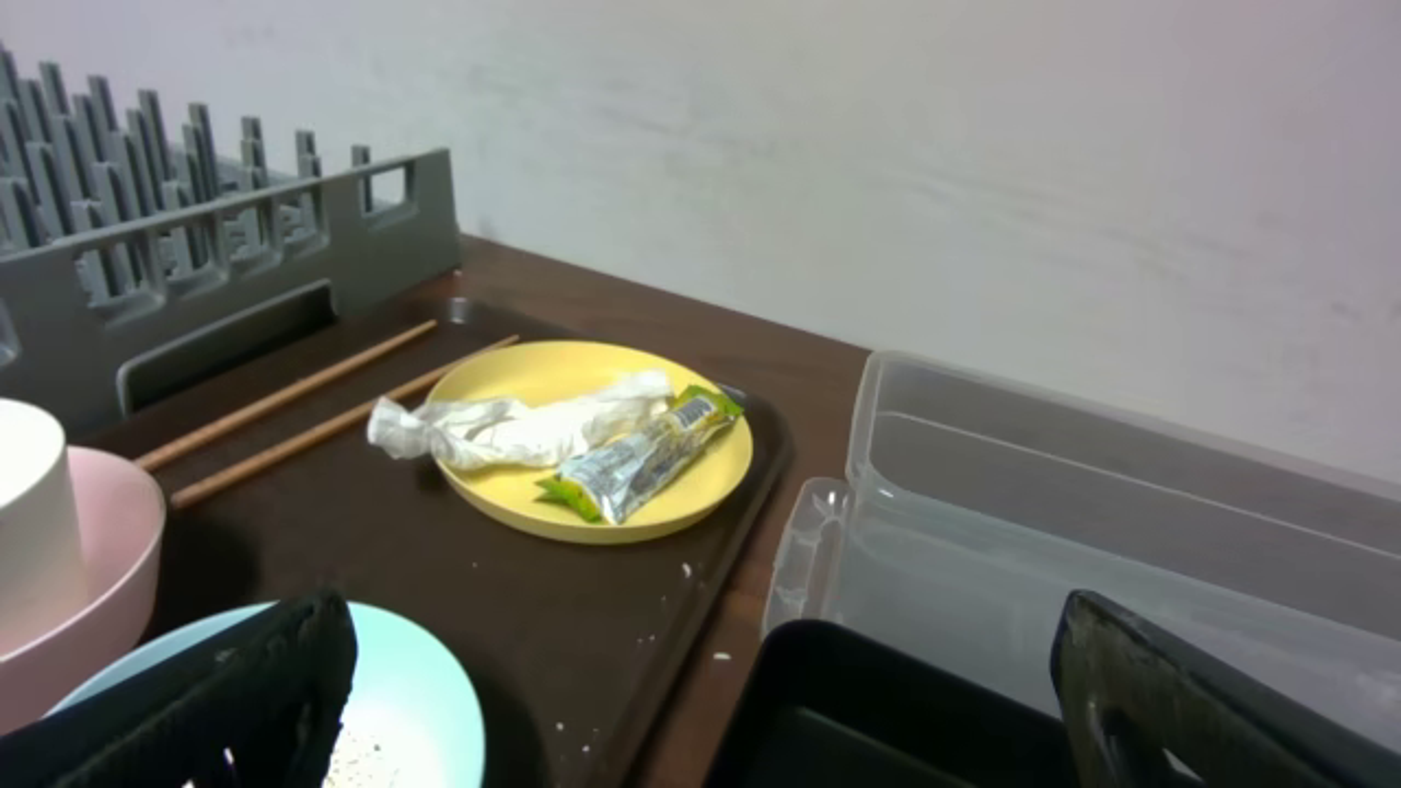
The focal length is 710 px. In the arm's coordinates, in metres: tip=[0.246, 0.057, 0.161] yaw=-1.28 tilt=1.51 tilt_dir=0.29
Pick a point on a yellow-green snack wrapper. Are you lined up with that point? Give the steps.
Yellow-green snack wrapper: at (609, 480)
Where the gripper would land if lowered straight down: below the picture
Error right in the picture ≈ -0.028 m
Error up in the picture ≈ 0.232 m
Picture right, in the arm's axes = (cos(yaw), sin(yaw)) = (cos(-1.28), sin(-1.28)) = (0.287, -0.958)
Picture up, in the arm's axes = (-sin(yaw), cos(yaw)) = (0.958, 0.287)
Move = error right × picture right + error up × picture up = -0.028 × (0.287, -0.958) + 0.232 × (0.958, 0.287) = (0.214, 0.093) m
New position = tip + move = (0.246, 0.057) + (0.214, 0.093) = (0.460, 0.150) m
Distance to move = √(0.214² + 0.093²) = 0.233 m
Lined up (within 0.02 m)? 0.233 ≥ 0.02, so no
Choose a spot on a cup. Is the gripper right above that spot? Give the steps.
Cup: at (40, 543)
Where the gripper would land if lowered straight down: below the picture
Error right in the picture ≈ -0.187 m
Error up in the picture ≈ 0.095 m
Picture right, in the arm's axes = (cos(yaw), sin(yaw)) = (cos(-1.28), sin(-1.28)) = (0.287, -0.958)
Picture up, in the arm's axes = (-sin(yaw), cos(yaw)) = (0.958, 0.287)
Move = error right × picture right + error up × picture up = -0.187 × (0.287, -0.958) + 0.095 × (0.958, 0.287) = (0.037, 0.206) m
New position = tip + move = (0.246, 0.057) + (0.037, 0.206) = (0.283, 0.263) m
Distance to move = √(0.037² + 0.206²) = 0.209 m
Lined up (within 0.02 m)? 0.209 ≥ 0.02, so no
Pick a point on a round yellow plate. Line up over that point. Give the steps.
Round yellow plate: at (541, 373)
Where the gripper would land if lowered straight down: below the picture
Error right in the picture ≈ -0.086 m
Error up in the picture ≈ 0.345 m
Picture right, in the arm's axes = (cos(yaw), sin(yaw)) = (cos(-1.28), sin(-1.28)) = (0.287, -0.958)
Picture up, in the arm's axes = (-sin(yaw), cos(yaw)) = (0.958, 0.287)
Move = error right × picture right + error up × picture up = -0.086 × (0.287, -0.958) + 0.345 × (0.958, 0.287) = (0.306, 0.181) m
New position = tip + move = (0.246, 0.057) + (0.306, 0.181) = (0.552, 0.238) m
Distance to move = √(0.306² + 0.181²) = 0.356 m
Lined up before moving (within 0.02 m)? 0.356 ≥ 0.02, so no
